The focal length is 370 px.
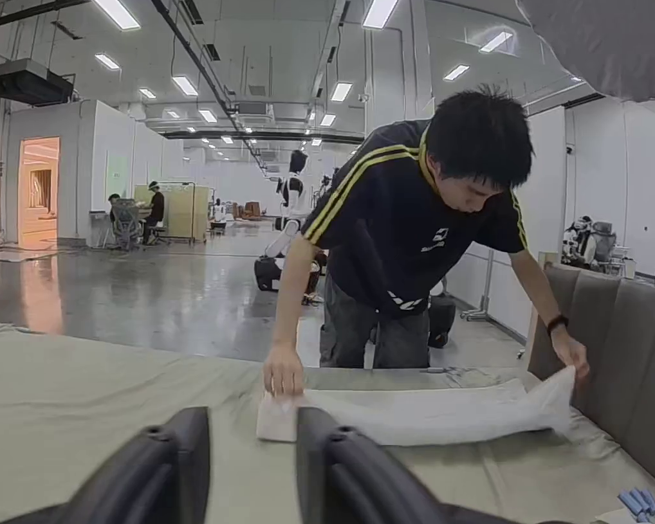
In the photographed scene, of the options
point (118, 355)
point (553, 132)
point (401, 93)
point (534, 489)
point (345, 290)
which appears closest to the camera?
point (534, 489)

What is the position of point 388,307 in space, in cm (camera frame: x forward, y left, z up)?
(110.1, -18.6, -13.6)

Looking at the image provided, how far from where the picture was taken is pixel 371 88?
6004 millimetres

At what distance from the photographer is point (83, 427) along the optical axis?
56.8 centimetres

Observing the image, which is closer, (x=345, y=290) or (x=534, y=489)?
(x=534, y=489)

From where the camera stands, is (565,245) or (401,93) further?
(401,93)

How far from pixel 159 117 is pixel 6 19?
4638mm

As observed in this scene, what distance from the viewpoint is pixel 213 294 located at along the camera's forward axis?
151.97 inches

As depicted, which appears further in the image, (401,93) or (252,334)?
(401,93)

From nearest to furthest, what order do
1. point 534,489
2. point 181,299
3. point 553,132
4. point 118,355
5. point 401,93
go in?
point 534,489 < point 118,355 < point 553,132 < point 181,299 < point 401,93

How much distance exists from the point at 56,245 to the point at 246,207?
4.334 m

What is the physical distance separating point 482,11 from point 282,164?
5631 millimetres

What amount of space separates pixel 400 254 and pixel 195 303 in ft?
9.444

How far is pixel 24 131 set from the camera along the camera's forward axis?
570.1cm

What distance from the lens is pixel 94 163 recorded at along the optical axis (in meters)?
6.207

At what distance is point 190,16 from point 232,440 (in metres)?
8.448

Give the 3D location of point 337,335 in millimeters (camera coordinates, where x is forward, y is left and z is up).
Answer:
(1199, -37, -240)

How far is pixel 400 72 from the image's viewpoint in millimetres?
5921

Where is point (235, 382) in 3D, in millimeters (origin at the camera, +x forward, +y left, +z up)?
(892, 228, -315)

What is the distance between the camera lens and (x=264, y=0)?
600.7cm

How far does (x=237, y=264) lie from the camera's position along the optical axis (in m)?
5.865

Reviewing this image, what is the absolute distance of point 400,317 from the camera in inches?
45.32

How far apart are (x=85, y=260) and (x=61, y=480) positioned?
226.74 inches
